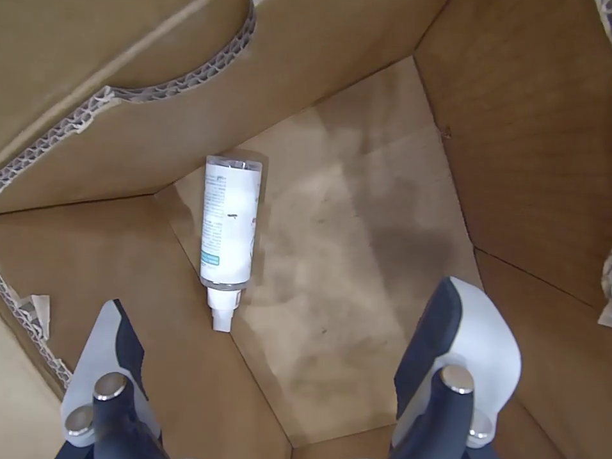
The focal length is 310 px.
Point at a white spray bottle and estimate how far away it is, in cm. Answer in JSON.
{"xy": [226, 225], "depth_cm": 22.5}
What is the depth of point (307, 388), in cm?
30.2
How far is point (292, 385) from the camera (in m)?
0.303
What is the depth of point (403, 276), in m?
0.252
